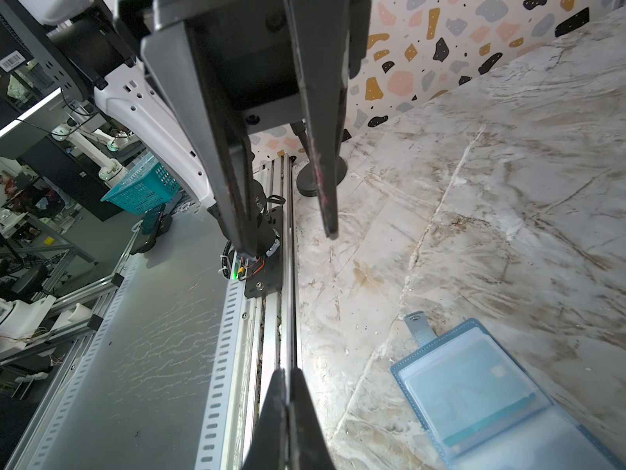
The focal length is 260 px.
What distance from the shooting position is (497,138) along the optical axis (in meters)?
0.448

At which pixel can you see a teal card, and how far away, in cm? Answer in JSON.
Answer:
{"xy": [478, 391], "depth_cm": 25.6}

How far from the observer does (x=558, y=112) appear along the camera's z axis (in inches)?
17.01

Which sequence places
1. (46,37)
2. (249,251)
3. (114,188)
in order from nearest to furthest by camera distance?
1. (249,251)
2. (46,37)
3. (114,188)

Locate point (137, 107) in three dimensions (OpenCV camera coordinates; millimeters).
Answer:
(-229, -156, 320)

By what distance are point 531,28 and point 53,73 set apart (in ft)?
2.753

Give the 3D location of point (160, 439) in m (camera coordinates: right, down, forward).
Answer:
(-0.213, 0.265, 0.348)

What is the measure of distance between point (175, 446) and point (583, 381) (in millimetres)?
442

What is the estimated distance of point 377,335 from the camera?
0.328 metres

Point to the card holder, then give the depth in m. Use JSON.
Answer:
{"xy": [402, 372], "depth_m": 0.290}

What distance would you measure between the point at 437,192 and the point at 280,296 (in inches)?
11.37

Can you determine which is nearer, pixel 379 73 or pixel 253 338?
pixel 253 338

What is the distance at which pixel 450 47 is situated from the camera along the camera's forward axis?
1.954 ft

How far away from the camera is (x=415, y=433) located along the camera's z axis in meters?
0.260

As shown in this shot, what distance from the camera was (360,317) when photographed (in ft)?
1.151

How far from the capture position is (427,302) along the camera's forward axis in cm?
33.1

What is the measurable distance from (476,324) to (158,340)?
0.497 metres

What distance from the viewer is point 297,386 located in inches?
3.23

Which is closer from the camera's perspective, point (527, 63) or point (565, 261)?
point (565, 261)
